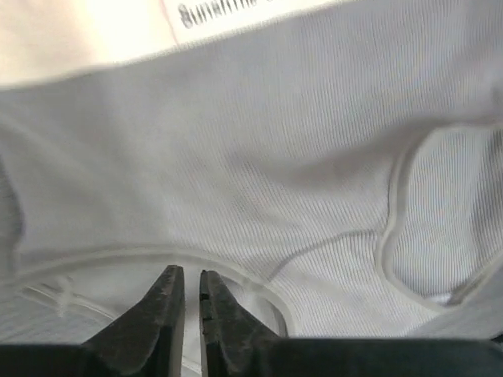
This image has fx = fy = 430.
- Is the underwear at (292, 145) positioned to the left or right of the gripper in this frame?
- right
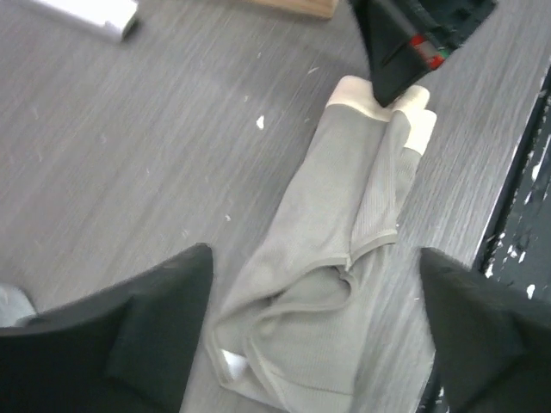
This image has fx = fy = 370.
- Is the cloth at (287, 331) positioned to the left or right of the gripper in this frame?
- left
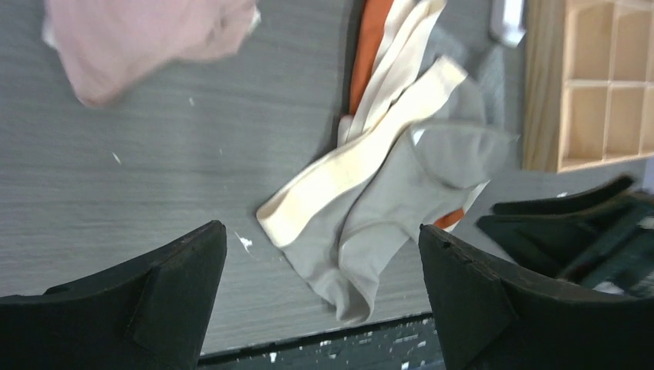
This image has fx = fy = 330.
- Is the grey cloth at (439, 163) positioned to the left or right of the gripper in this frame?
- right
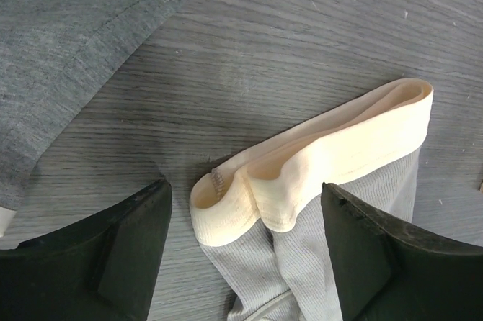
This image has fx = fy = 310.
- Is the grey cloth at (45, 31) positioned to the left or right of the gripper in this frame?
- left
